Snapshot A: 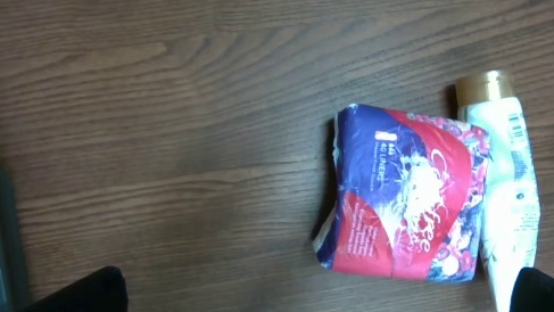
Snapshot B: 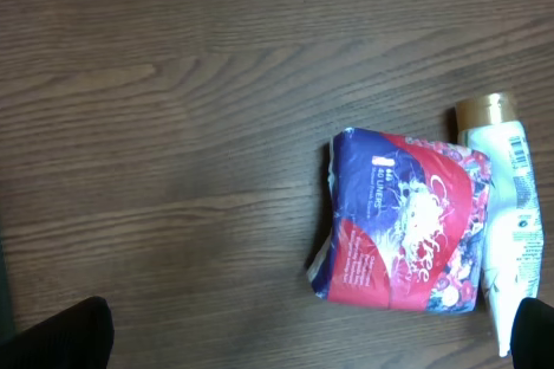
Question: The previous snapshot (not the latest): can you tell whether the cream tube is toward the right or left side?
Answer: Right

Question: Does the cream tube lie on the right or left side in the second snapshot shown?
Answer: Right

